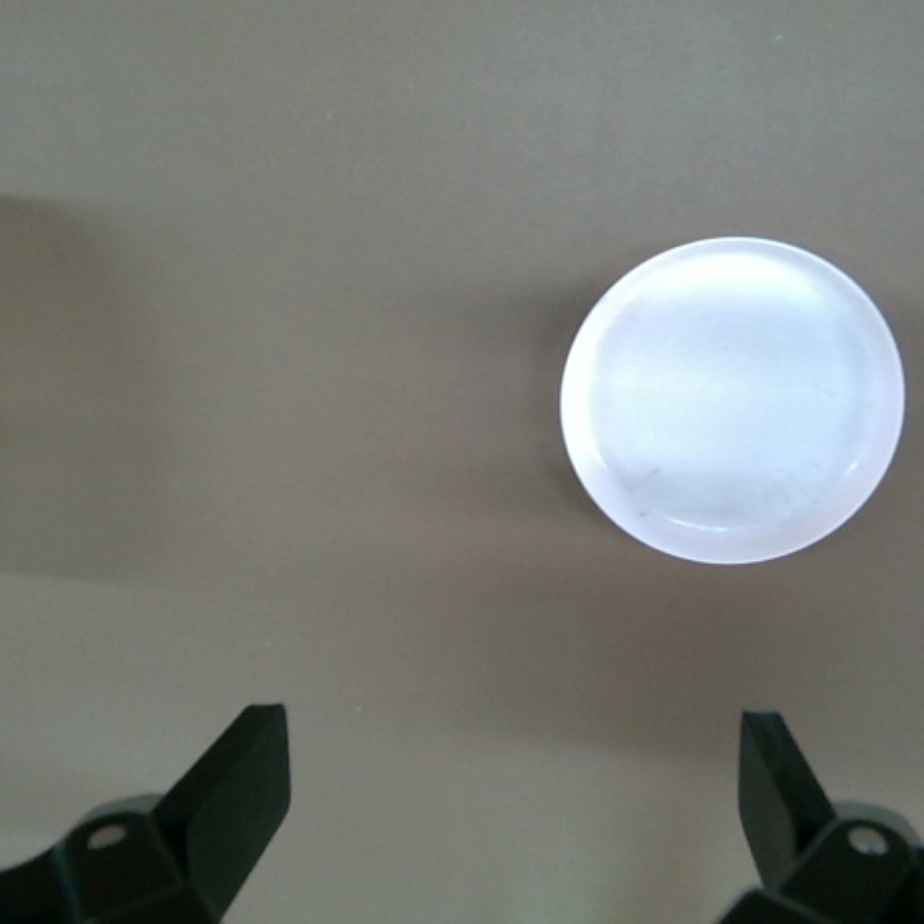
* **left-right and up-down from the tool axis to the pale pink plate at (735, 397) (metres):** right 0.10 and up 0.06
* **approach-axis distance from the gripper tips to the pale pink plate at (735, 397) (metres):** 0.28
